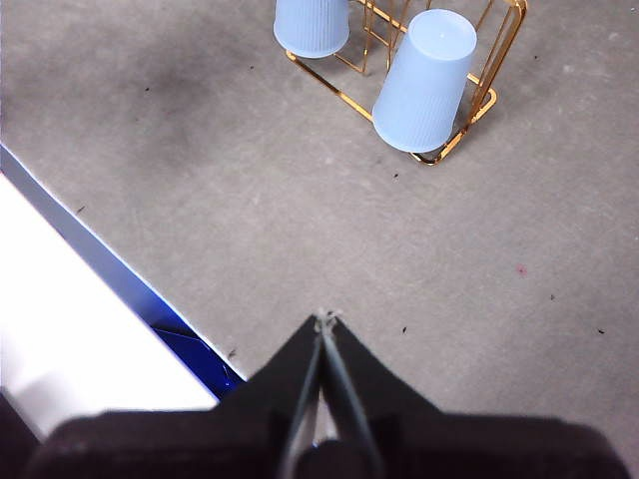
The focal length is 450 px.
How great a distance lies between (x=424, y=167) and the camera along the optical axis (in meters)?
0.488

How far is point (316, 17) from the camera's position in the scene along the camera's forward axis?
1.443 feet

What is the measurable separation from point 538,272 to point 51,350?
465 millimetres

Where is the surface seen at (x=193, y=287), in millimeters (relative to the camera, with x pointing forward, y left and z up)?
(435, 130, -48)

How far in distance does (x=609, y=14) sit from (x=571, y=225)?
307 mm

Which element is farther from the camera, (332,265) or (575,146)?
(575,146)

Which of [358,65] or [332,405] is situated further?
[358,65]

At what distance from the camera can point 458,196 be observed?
1.562ft

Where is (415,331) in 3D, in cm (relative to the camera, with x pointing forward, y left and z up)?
(42.6, -8.4, -8.9)

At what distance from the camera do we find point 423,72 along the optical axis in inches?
14.42

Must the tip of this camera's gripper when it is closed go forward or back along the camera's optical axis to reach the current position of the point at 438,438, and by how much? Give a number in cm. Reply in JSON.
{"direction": "back", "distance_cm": 6.9}

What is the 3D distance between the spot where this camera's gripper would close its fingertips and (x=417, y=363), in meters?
0.316

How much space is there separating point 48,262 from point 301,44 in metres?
0.332

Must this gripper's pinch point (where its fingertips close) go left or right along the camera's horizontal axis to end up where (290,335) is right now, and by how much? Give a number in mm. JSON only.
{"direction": "left", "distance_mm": 36}

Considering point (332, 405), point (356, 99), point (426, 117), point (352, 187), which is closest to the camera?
point (332, 405)

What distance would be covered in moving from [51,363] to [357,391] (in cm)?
41.4

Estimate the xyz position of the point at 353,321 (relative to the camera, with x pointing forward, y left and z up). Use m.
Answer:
(0.428, -0.025, -0.080)

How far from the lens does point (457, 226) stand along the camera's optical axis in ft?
1.524

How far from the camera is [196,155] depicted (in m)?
0.487

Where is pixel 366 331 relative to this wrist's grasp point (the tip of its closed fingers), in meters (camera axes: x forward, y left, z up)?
(0.302, -0.036, -0.059)

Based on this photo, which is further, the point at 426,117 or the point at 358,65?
the point at 358,65

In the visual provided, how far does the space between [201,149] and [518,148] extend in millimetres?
348

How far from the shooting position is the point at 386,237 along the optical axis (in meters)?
0.459

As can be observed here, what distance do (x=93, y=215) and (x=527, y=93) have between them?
49.4cm

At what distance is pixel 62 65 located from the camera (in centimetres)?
52.3

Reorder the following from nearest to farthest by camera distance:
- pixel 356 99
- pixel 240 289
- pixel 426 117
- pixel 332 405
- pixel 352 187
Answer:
1. pixel 332 405
2. pixel 426 117
3. pixel 240 289
4. pixel 352 187
5. pixel 356 99

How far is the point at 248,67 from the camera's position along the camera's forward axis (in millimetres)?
530
